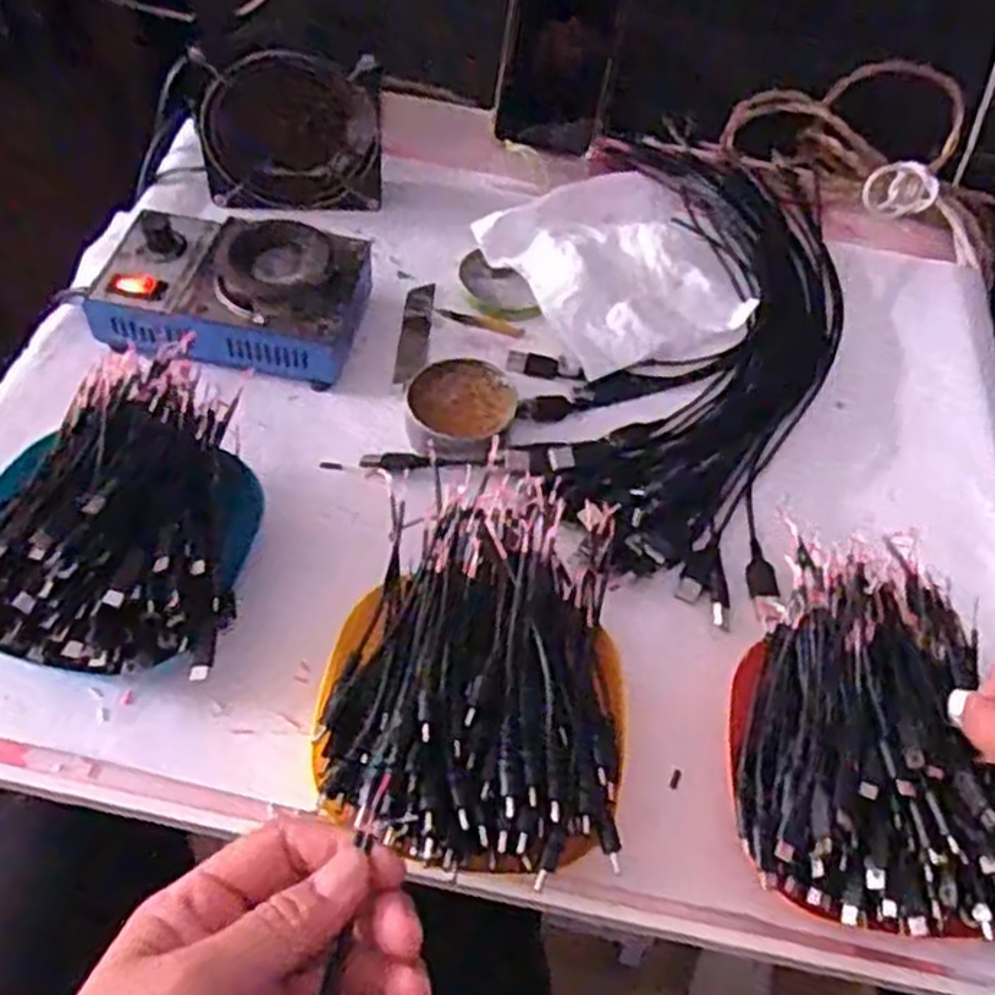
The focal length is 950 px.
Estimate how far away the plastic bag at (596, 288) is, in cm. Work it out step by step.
Endpoints: (470, 227), (756, 305)
Physical size ≈ 20.2 cm
Apparent size = √((756 - 470)² + (305 - 227)²) = 296 px
Distance = focal length × physical size / apparent size = 950 × 20.2 / 296 = 64.8 cm
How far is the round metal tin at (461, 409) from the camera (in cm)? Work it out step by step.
Endpoints: (405, 408), (517, 408)
Physical size ≈ 6.6 cm
Apparent size = 517 - 405 = 112 px
Distance = focal length × physical size / apparent size = 950 × 6.6 / 112 = 56.0 cm
